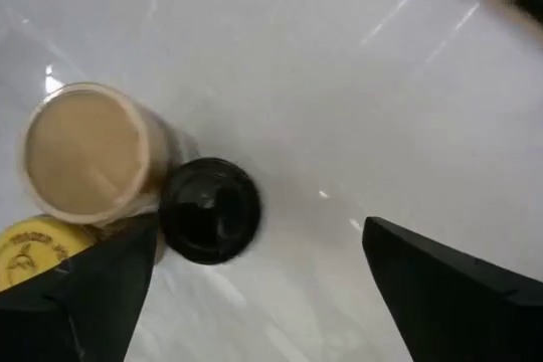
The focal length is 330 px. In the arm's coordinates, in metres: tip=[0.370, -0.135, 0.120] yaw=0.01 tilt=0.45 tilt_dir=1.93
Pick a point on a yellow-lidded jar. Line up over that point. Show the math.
Yellow-lidded jar: pixel (22, 255)
Spot straight below the gripper: (281, 216)
Offset right in the picture: about -0.106 m
Offset up in the picture: about -0.012 m
Picture right, in the arm's axes = (cos(yaw), sin(yaw)) = (cos(0.01), sin(0.01)) = (1.000, 0.010)
Picture up, in the arm's axes = (-sin(yaw), cos(yaw)) = (-0.010, 1.000)
Move = offset right * picture right + offset up * picture up = -0.106 * (1.000, 0.010) + (-0.012) * (-0.010, 1.000) = (-0.106, -0.013) m
Target = tip + move = (0.370, -0.135) + (-0.106, -0.013) = (0.264, -0.148) m
Length of the move = sqrt((-0.106)^2 + (-0.013)^2) = 0.107 m
Lined up before moving (within 0.02 m)? 0.107 >= 0.02, so no
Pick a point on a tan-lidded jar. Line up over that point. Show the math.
Tan-lidded jar: pixel (87, 151)
Spot straight below the gripper: (281, 216)
Offset right in the picture: about -0.075 m
Offset up in the picture: about 0.032 m
Picture right, in the arm's axes = (cos(yaw), sin(yaw)) = (cos(0.01), sin(0.01)) = (1.000, 0.010)
Picture up, in the arm's axes = (-sin(yaw), cos(yaw)) = (-0.010, 1.000)
Move = offset right * picture right + offset up * picture up = -0.075 * (1.000, 0.010) + 0.032 * (-0.010, 1.000) = (-0.075, 0.031) m
Target = tip + move = (0.370, -0.135) + (-0.075, 0.031) = (0.295, -0.104) m
Length of the move = sqrt((-0.075)^2 + 0.031^2) = 0.081 m
Lined up before moving (within 0.02 m)? 0.081 >= 0.02, so no
